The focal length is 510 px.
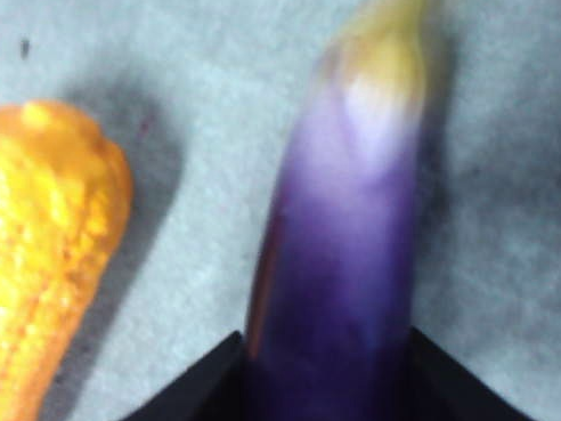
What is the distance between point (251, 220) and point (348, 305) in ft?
0.19

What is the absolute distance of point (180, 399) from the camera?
88 millimetres

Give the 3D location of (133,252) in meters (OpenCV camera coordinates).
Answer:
(-0.042, 0.012, 0.152)

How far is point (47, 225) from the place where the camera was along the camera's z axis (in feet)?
0.41

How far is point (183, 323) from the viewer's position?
0.15m

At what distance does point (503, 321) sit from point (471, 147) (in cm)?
4.3

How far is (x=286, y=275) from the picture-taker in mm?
91

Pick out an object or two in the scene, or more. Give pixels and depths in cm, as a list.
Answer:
- corn cob (16, 293): 12.6 cm

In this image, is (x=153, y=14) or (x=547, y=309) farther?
(x=153, y=14)

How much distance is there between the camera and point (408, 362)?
10.3 centimetres

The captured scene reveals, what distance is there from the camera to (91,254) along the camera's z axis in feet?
0.44

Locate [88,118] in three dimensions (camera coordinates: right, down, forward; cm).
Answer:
(-4.9, -2.4, 13.8)

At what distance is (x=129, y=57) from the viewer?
144 millimetres

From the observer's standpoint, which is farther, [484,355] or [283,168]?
[484,355]

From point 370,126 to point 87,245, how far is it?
0.259 ft

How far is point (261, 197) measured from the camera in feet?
0.45
